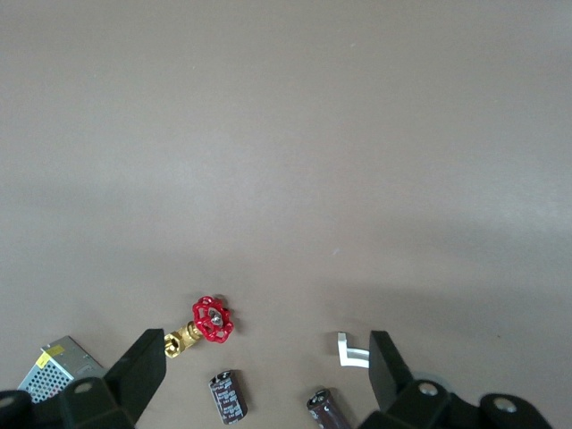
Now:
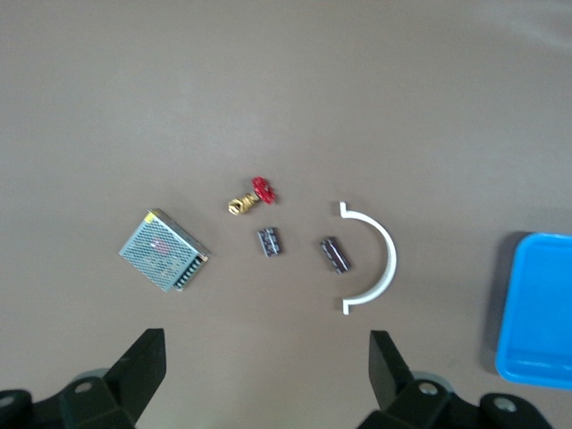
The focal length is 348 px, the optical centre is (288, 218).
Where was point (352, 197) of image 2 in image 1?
[358, 325]
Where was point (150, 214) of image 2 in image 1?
[44, 354]
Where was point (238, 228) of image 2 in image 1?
[181, 369]
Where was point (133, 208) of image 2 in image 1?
[30, 337]
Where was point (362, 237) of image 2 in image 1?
hidden
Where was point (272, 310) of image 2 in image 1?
out of view
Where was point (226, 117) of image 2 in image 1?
[161, 201]
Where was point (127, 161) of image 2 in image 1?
[24, 266]
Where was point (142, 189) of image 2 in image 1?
[44, 306]
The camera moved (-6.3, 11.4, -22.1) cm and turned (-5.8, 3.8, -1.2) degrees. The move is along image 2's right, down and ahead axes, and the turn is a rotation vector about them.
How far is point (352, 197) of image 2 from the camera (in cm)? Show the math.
Same point in image 1: (358, 325)
Lens distortion: small
With the camera's turn undone = (358, 325) rotated by (5.8, -3.8, 1.2) degrees = (331, 288)
Shift in y = 288 - 197 = 91 px
Pixels from centre = 288 - 218 = 70 px
Depth = (focal length × move down - pixels from centre × move ahead) / shift = (348 × 11.4 - 70 × (-22.1)) / 91 = (3967.2 - (-1547)) / 91 = 5514.2 / 91 = 60.6 cm
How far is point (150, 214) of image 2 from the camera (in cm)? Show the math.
Same point in image 1: (44, 354)
Lens distortion: small
With the camera's turn undone = (44, 354) rotated by (5.8, -3.8, 1.2) degrees = (14, 315)
Shift in x = 14 - 150 = -136 px
Pixels from centre = 14 - 288 = -274 px
Depth = (focal length × move right - pixels from centre × move ahead) / shift = (348 × (-6.3) - (-274) × (-22.1)) / (-136) = (-2192.4 - 6055.4) / (-136) = -8247.8 / (-136) = 60.6 cm
